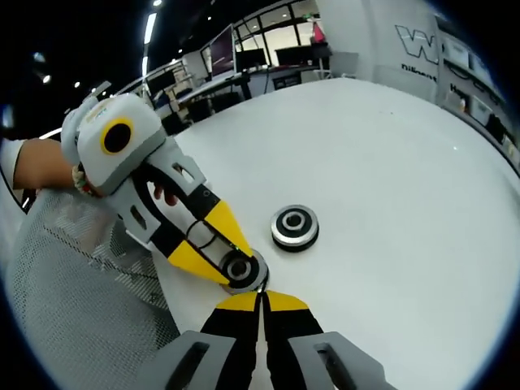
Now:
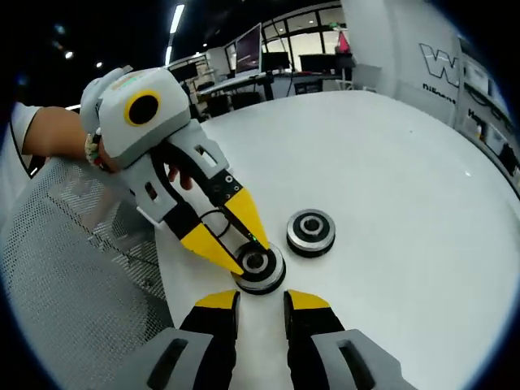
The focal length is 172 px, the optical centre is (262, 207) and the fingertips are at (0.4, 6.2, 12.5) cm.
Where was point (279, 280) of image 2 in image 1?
[264, 282]
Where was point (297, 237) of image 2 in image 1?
[281, 234]
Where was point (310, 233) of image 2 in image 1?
[293, 229]
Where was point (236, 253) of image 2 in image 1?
[221, 262]
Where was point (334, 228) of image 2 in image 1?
[316, 221]
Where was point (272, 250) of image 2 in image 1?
[254, 256]
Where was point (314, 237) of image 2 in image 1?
[297, 232]
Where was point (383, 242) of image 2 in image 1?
[369, 227]
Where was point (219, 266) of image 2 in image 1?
[206, 279]
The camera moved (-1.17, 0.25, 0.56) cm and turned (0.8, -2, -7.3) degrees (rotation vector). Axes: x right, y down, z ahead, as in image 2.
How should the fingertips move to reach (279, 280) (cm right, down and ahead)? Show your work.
Match in image 1: (264, 282)
Lens distortion: too large to triangulate
Estimated depth ≈ 12.1 cm
Right of the camera ≈ 1.3 cm
Down from the camera ≈ 5.5 cm
Offset = (right, down, depth) − fingertips = (1.3, 5.5, 12.1) − (0.4, 6.2, 12.5) = (0.9, -0.7, -0.4) cm
Is that point where the fingertips would close? yes
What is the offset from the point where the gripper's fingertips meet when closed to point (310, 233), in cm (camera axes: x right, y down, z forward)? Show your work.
Match in image 1: (293, 229)
Lens distortion: too large to triangulate
Estimated depth ≈ 13.3 cm
Right of the camera ≈ 3.9 cm
Down from the camera ≈ 2.1 cm
Offset = (right, down, depth) − fingertips = (3.9, 2.1, 13.3) − (0.4, 6.2, 12.5) = (3.5, -4.1, 0.8) cm
Is that point where the fingertips would close? no
